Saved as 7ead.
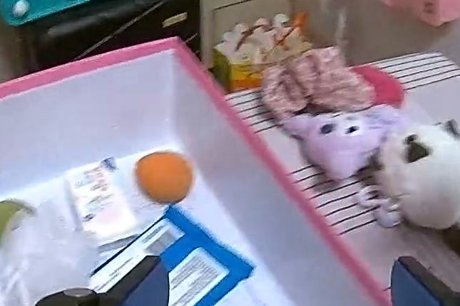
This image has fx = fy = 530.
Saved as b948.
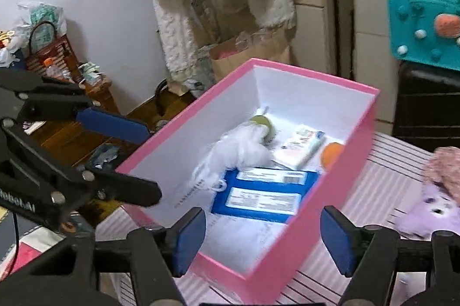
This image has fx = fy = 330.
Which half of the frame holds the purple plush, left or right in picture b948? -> Right.
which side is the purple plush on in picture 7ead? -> Right.
